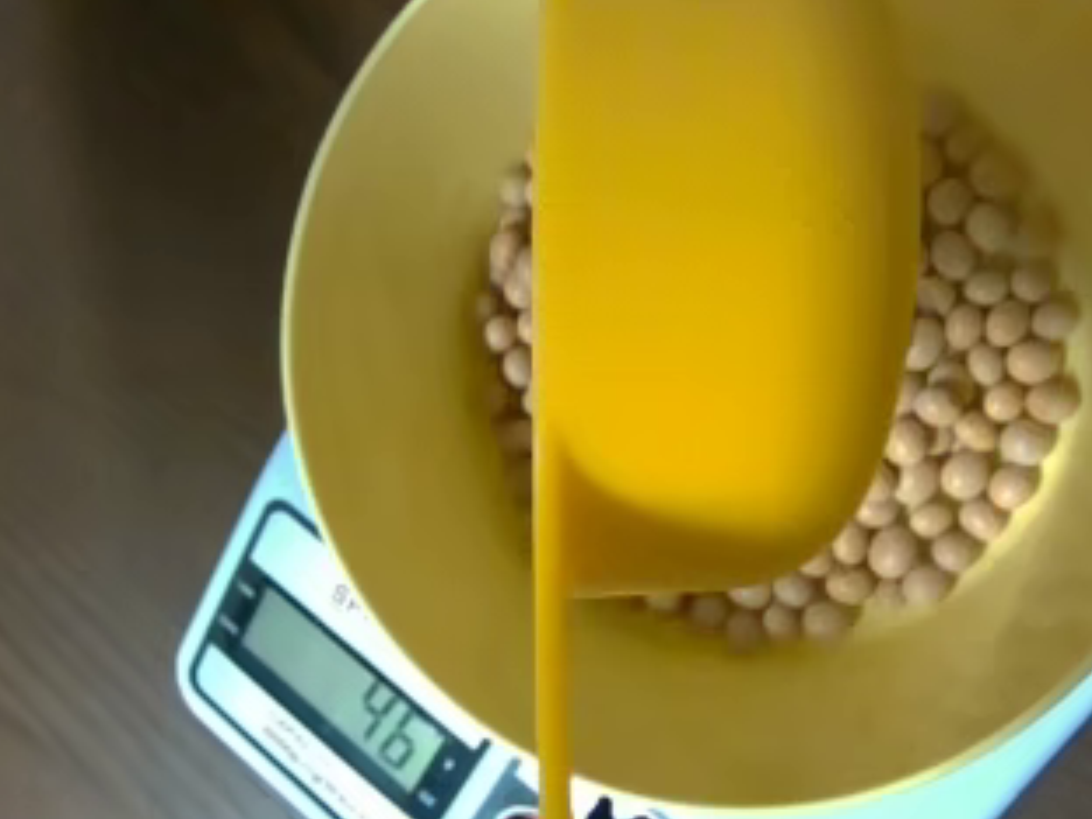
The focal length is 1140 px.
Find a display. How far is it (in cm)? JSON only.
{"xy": [362, 705], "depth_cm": 24.4}
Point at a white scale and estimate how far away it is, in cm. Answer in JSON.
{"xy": [400, 778], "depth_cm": 24.2}
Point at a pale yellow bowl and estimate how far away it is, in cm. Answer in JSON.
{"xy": [799, 722], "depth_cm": 15.7}
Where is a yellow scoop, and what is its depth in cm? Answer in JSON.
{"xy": [729, 120], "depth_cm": 7.7}
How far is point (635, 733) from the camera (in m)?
0.158
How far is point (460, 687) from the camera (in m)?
0.159
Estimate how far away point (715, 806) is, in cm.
14.3
